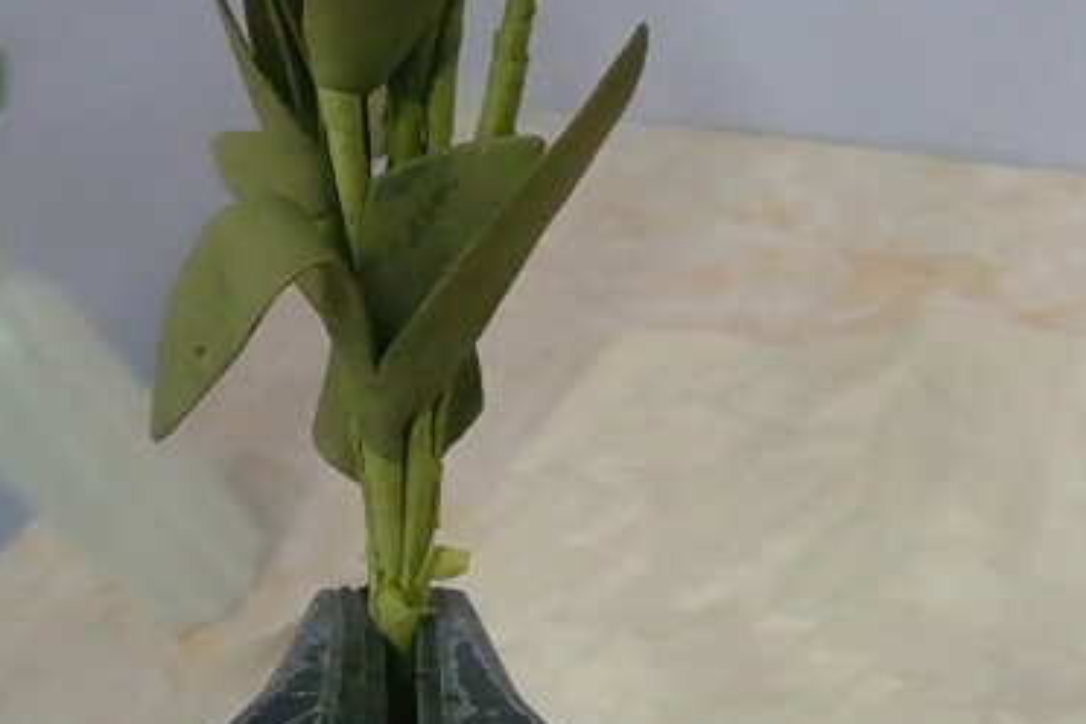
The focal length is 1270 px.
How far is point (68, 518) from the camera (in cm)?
61.8
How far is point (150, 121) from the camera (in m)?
0.873
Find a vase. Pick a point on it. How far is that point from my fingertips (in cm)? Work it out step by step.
Where the fingertips would meet: at (402, 617), depth: about 14.9 cm
Vase: at (18, 375), depth: about 56.4 cm
Forward = object depth - fingertip depth = 56.4 - 14.9 = 41.5 cm
Right of the fingertips: about -18.2 cm
Down from the fingertips: about -5.1 cm
Total distance = sqrt(forward^2 + right^2 + down^2) = sqrt(41.5^2 + (-18.2)^2 + (-5.1)^2) = 45.6 cm
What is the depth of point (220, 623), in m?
0.676
